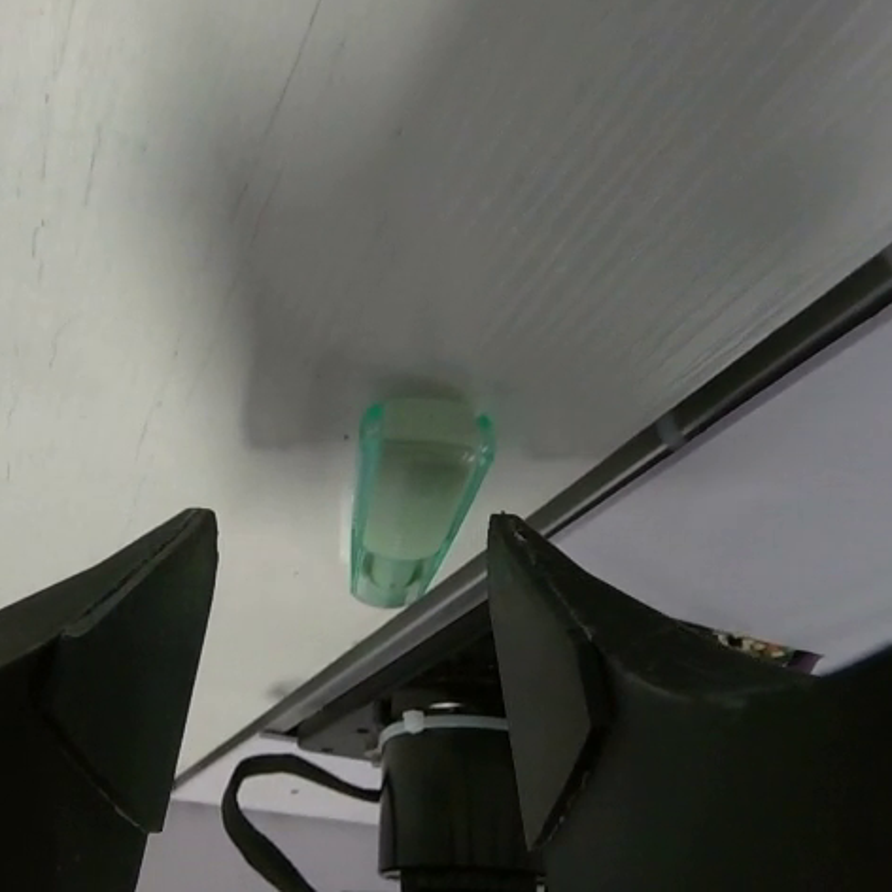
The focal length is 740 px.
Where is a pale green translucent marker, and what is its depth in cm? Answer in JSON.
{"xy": [418, 497], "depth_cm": 16.1}
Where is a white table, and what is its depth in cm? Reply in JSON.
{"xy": [12, 269], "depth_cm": 12.7}
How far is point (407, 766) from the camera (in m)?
0.258
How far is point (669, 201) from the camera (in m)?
0.110
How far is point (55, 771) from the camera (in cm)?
7.7
